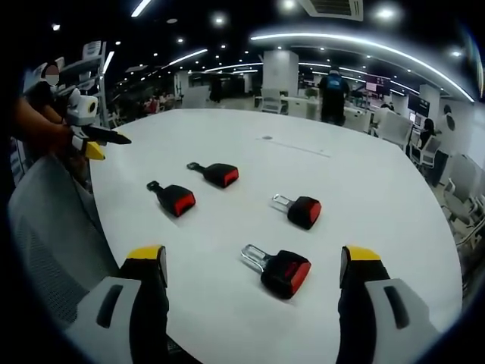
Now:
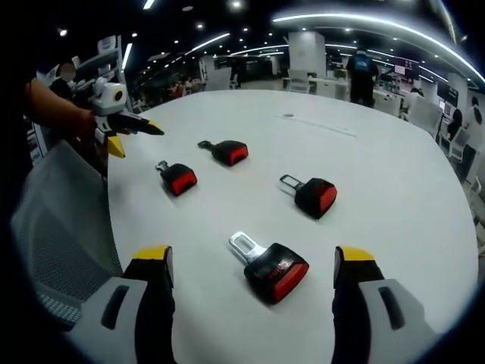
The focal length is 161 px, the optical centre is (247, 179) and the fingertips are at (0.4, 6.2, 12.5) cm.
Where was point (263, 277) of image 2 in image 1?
[280, 277]
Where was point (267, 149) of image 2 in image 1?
[254, 172]
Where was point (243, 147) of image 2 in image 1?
[235, 170]
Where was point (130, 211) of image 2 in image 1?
[129, 229]
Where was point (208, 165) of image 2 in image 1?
[201, 187]
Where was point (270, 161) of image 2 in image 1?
[258, 182]
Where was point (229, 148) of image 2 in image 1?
[222, 171]
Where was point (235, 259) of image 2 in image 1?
[247, 268]
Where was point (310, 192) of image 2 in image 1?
[300, 208]
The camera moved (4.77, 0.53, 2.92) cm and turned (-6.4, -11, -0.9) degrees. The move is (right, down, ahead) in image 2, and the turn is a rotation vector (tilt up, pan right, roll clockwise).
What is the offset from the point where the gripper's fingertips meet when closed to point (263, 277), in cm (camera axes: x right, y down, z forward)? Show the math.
In image 1: (280, 277)
Lens distortion: noticeable, but triangulation still works here
With the camera's turn undone = (280, 277) rotated by (6.4, 11, 0.9) degrees = (309, 259)
Parallax in x = 309 - 263 = 46 px
Pixels from centre = 309 - 247 = 62 px
Depth = (focal length * move right - pixels from centre * move ahead) / parallax = (161 * 4.77 - 62 * 2.92) / 46 = (767.97 - 181.04) / 46 = 586.93 / 46 = 12.8 cm
Right of the camera: about 1.5 cm
Down from the camera: about 9.0 cm
Offset = (right, down, depth) - fingertips = (1.5, 9.0, 12.8) - (0.4, 6.2, 12.5) = (1.1, 2.8, 0.3) cm
Between the fingers? no
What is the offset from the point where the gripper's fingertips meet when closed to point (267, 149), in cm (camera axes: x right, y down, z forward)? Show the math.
In image 1: (254, 172)
Lens distortion: small
With the camera's turn undone = (254, 172) rotated by (6.4, 11, 0.9) degrees = (286, 154)
Parallax in x = 286 - 267 = 19 px
Pixels from centre = 286 - 247 = 39 px
Depth = (focal length * move right - pixels from centre * move ahead) / parallax = (161 * 4.77 - 39 * 2.92) / 19 = (767.97 - 113.88) / 19 = 654.09 / 19 = 34.4 cm
Right of the camera: about 4.4 cm
Down from the camera: about -6.5 cm
Offset = (right, down, depth) - fingertips = (4.4, -6.5, 34.4) - (0.4, 6.2, 12.5) = (4.0, -12.7, 21.9) cm
Between the fingers? no
